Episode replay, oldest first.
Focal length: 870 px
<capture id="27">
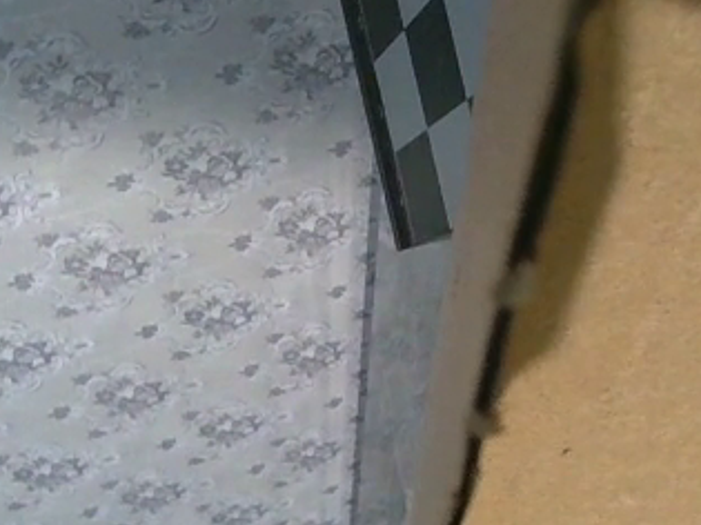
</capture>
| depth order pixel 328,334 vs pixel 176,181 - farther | pixel 328,334 |
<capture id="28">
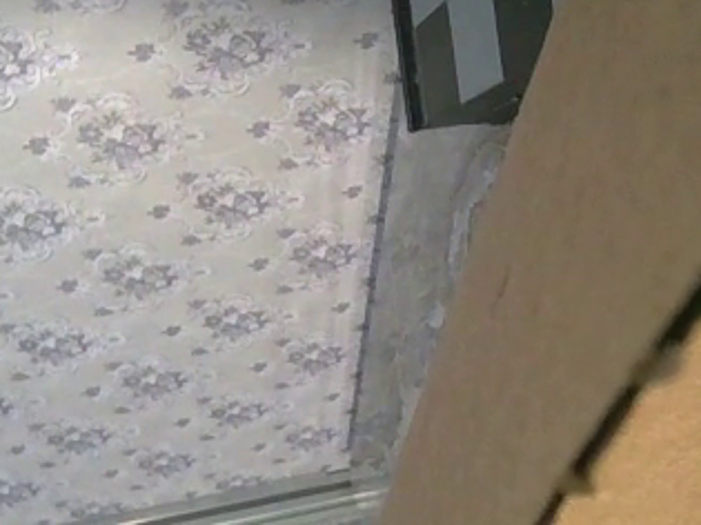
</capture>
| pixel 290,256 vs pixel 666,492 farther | pixel 290,256 |
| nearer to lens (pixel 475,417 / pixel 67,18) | pixel 475,417 |
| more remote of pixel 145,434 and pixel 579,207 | pixel 145,434 |
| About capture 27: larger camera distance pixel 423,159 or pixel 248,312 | pixel 248,312 |
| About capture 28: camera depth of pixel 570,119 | 2.7 in |
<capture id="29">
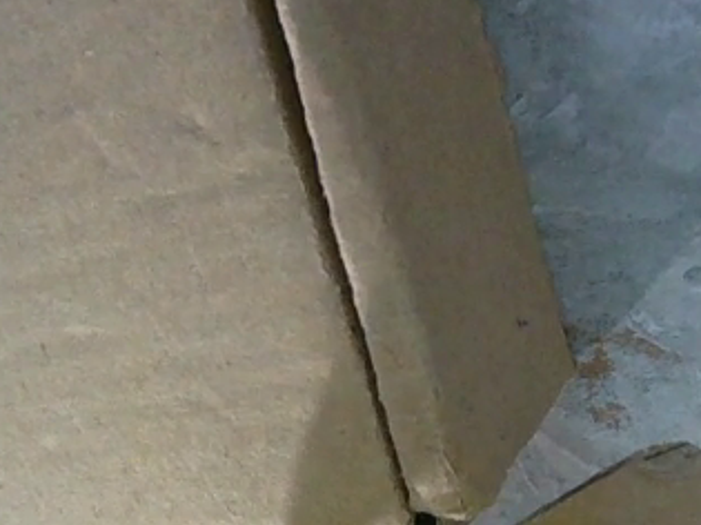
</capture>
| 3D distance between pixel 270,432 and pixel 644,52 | 2.4 in |
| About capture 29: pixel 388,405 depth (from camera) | 3.1 in |
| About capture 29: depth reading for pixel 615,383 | 4.4 in |
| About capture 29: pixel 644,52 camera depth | 4.0 in |
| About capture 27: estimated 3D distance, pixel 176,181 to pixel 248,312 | 4.7 in |
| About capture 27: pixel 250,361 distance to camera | 24.6 in |
